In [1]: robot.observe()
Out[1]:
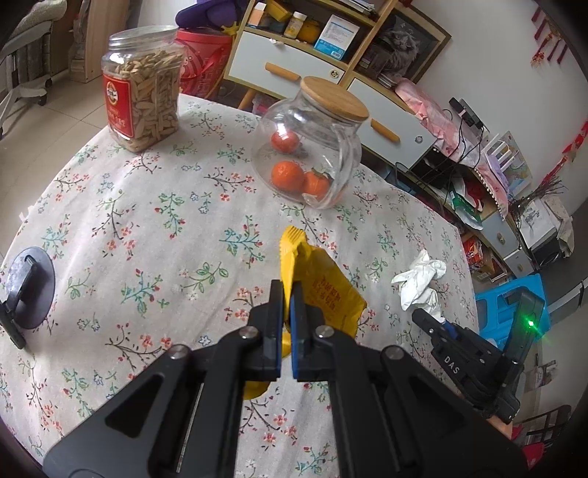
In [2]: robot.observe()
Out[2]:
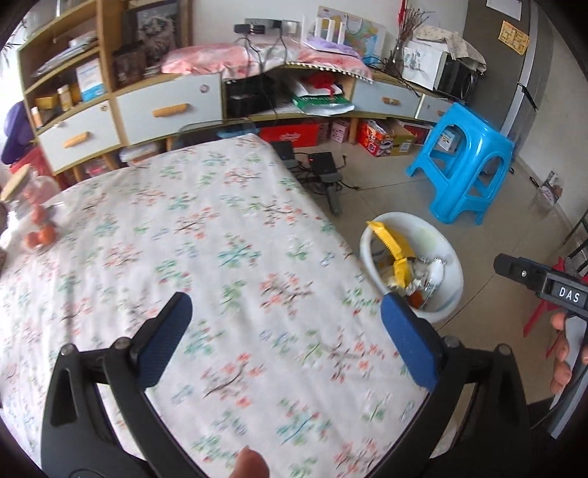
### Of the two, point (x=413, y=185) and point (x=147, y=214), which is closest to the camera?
point (x=147, y=214)

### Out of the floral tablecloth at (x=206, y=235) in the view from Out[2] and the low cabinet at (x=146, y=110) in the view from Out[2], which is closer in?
the floral tablecloth

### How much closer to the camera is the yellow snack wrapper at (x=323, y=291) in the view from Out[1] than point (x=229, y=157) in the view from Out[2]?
229 mm

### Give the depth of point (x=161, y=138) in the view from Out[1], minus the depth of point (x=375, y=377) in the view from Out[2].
69 mm

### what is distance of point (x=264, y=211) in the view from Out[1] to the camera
approximately 248 mm

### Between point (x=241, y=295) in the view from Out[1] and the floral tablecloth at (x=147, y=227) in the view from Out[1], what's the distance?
approximately 110 mm

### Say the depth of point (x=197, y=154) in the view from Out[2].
approximately 381 mm

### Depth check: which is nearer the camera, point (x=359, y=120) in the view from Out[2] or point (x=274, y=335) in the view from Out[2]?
point (x=274, y=335) in the view from Out[2]

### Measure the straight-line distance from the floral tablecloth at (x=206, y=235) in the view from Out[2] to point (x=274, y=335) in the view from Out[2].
approximately 147 mm

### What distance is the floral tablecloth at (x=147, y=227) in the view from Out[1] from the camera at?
approximately 185 mm

